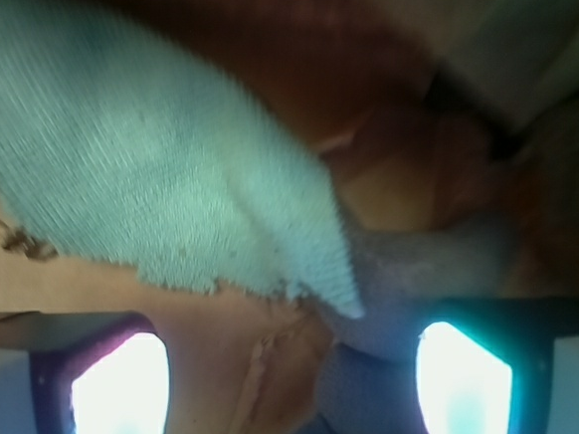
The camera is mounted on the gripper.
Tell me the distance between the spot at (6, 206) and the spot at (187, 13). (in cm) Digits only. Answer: 7.9
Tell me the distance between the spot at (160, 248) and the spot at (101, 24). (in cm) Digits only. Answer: 6.7
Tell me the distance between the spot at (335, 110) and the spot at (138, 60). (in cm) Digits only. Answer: 6.5
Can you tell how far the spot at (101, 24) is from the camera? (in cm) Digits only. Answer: 8.5
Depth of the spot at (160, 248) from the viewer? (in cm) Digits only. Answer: 10.2
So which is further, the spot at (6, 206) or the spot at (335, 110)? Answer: spot at (335, 110)
